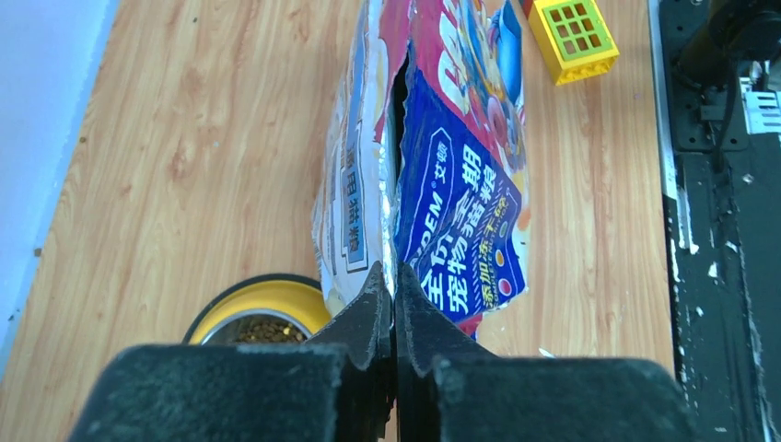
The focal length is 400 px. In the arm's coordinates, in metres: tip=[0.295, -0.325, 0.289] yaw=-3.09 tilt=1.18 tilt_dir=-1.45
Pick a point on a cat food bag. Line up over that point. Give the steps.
Cat food bag: pixel (421, 204)
Going straight down, the gripper lands at: (435, 314)
Gap right in the image ≈ 0.010 m (measured in the arm's xy plane; from this camera angle, the point appears left of the landing spot)
Gap up in the image ≈ 0.026 m
Image right, in the arm's axes = (cos(yaw), sin(yaw)) = (cos(-3.09), sin(-3.09)) = (-0.999, -0.052)
Image up, in the arm's axes = (-sin(yaw), cos(yaw)) = (0.052, -0.999)
Move = gap right × image right + gap up × image up = 0.010 × (-0.999, -0.052) + 0.026 × (0.052, -0.999) = (-0.009, -0.026) m
New position = tip + move = (0.295, -0.325) + (-0.009, -0.026) = (0.286, -0.351) m
Length of the move = √((-0.009)² + (-0.026)²) = 0.028 m
Already lined up (within 0.02 m)? 0.028 ≥ 0.02, so no
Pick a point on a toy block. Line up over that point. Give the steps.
Toy block: pixel (570, 31)
Going straight down, the gripper lands at: (435, 314)
Gap right in the image ≈ 0.157 m
Gap up in the image ≈ 0.304 m
Image right, in the arm's axes = (cos(yaw), sin(yaw)) = (cos(-3.09), sin(-3.09)) = (-0.999, -0.052)
Image up, in the arm's axes = (-sin(yaw), cos(yaw)) = (0.052, -0.999)
Move = gap right × image right + gap up × image up = 0.157 × (-0.999, -0.052) + 0.304 × (0.052, -0.999) = (-0.141, -0.312) m
New position = tip + move = (0.295, -0.325) + (-0.141, -0.312) = (0.154, -0.637) m
Length of the move = √((-0.141)² + (-0.312)²) = 0.342 m
Already lined up (within 0.02 m)? 0.342 ≥ 0.02, so no
